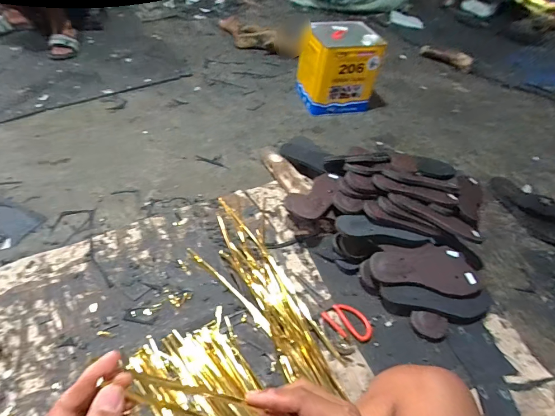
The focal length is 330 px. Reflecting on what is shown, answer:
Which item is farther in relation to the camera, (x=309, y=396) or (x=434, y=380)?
(x=434, y=380)

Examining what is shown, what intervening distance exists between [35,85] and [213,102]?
697 mm

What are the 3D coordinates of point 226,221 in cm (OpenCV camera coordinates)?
(-14.1, 3.8, 89.7)

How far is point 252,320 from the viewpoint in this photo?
2.361ft

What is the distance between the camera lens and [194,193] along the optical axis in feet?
3.158

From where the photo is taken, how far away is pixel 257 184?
1.003 m

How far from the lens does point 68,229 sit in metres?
0.817

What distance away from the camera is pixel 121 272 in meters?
0.754

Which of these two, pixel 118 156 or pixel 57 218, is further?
pixel 118 156

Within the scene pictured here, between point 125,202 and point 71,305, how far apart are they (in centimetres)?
31.7

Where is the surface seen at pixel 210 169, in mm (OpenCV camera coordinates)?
(-211, -119, 1019)

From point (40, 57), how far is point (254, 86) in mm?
926

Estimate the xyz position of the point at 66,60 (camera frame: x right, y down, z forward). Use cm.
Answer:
(-91.3, -63.8, 136.7)

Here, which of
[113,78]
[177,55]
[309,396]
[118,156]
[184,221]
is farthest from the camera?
[177,55]

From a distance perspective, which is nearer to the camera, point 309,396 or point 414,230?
point 309,396

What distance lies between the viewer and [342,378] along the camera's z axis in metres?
0.653

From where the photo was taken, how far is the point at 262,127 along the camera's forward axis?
4.024ft

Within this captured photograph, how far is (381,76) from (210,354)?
4.741 feet

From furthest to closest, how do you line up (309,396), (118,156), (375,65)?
(375,65)
(118,156)
(309,396)

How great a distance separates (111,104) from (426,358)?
4.187 feet

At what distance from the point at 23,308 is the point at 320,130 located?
1026mm

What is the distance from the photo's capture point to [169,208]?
35.98 inches

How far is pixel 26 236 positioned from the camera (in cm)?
78.8
